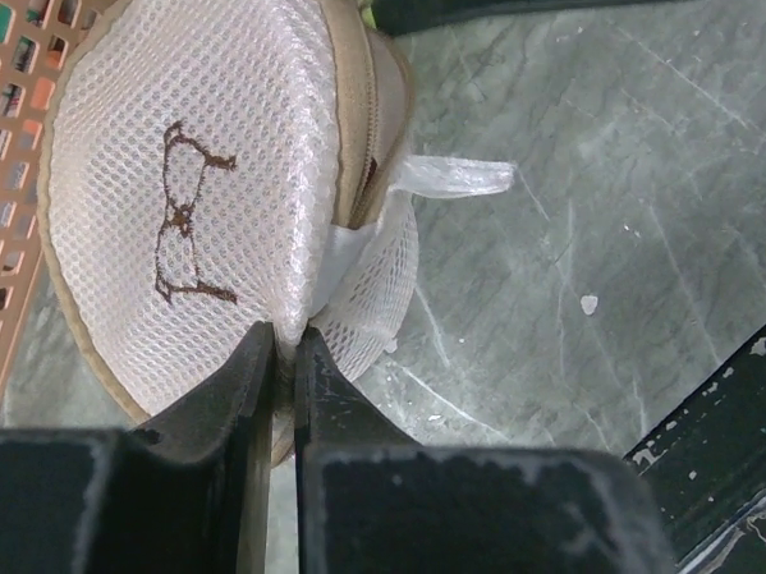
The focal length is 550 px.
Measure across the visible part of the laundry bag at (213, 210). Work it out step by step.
Physical span ≈ 13.4 cm
Opposite edges: (76, 338), (393, 45)
Span in the image = √((393 - 76)² + (338 - 45)²) = 432 px
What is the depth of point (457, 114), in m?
0.288
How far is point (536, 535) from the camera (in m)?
0.031
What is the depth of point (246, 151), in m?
0.143
